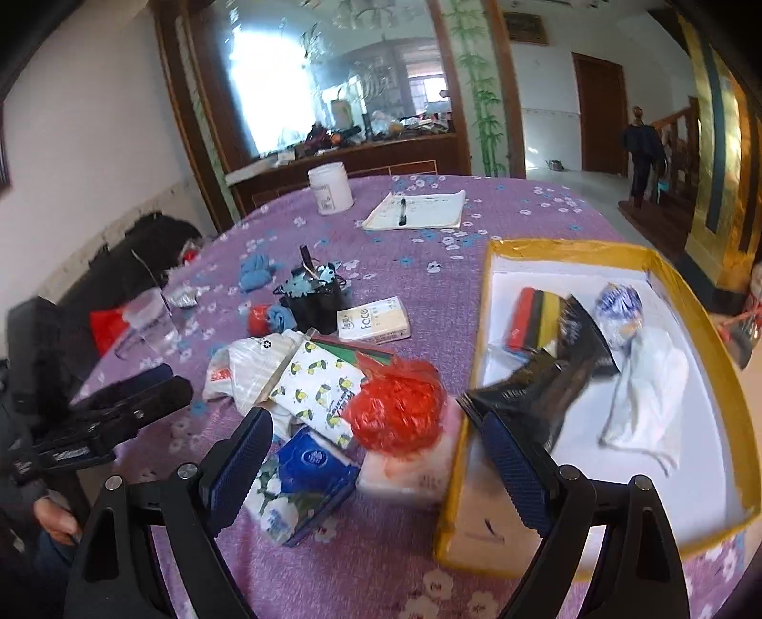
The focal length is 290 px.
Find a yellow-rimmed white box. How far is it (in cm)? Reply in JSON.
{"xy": [475, 544], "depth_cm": 12.7}
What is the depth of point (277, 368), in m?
0.21
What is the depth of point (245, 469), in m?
0.08
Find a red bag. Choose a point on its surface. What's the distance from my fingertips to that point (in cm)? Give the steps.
Where the fingertips would meet: at (378, 409), depth ~ 12.9 cm
Red bag: at (395, 413), depth ~ 15.2 cm
Ahead = object depth - fingertip depth = 15.2 - 12.9 = 2.3 cm
Right of the fingertips ~ 0.9 cm
Down from the fingertips ~ 0.9 cm
Distance = sqrt(ahead**2 + right**2 + down**2) = sqrt(2.3**2 + 0.9**2 + 0.9**2) = 2.6 cm
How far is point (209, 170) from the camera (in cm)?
139.3
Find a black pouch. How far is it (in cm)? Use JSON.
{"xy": [577, 325], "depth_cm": 17.3}
